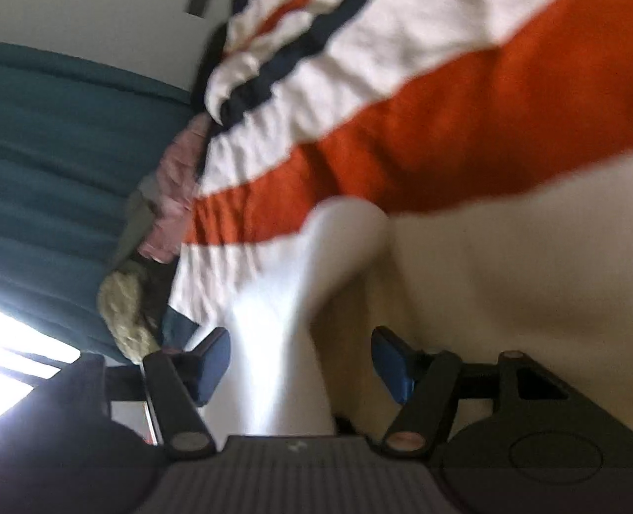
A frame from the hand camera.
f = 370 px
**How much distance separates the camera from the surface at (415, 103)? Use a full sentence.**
Looking through the camera, the surface at (415, 103) is about 7.2 in away.

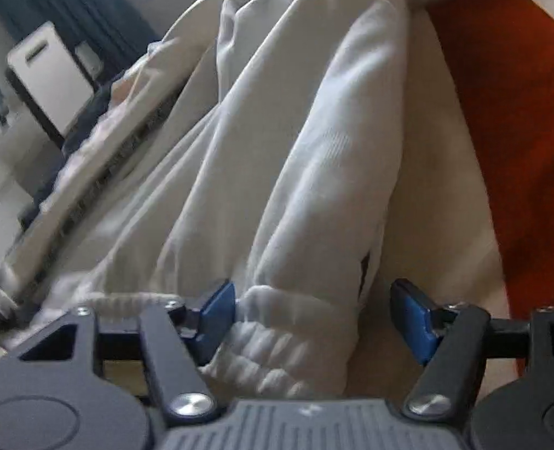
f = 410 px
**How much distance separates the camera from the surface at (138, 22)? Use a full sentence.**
Looking through the camera, the surface at (138, 22) is about 70.9 in away.

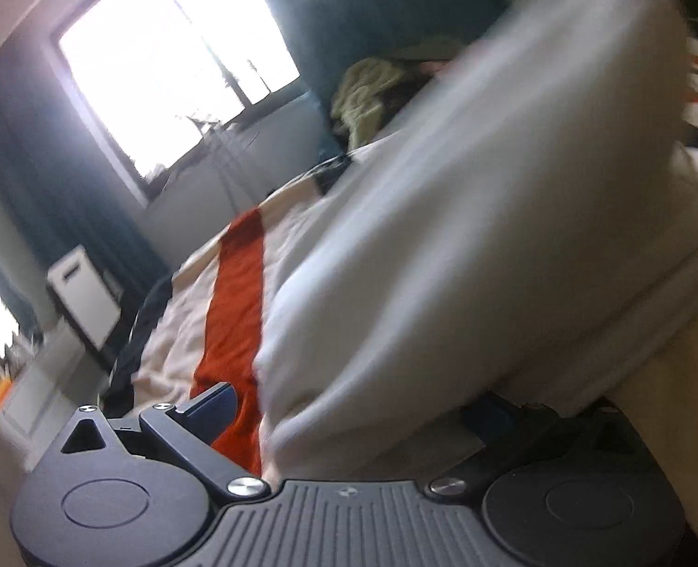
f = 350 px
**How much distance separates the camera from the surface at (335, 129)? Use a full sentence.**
Looking through the camera, the surface at (335, 129) is about 59.5 in away.

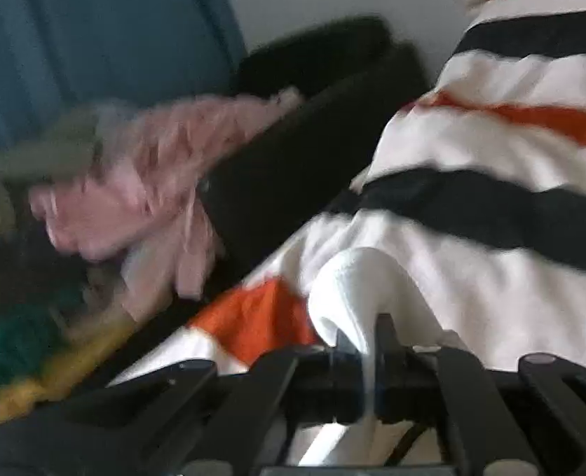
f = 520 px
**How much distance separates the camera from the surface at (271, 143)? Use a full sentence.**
Looking through the camera, the surface at (271, 143) is about 38.1 in away.

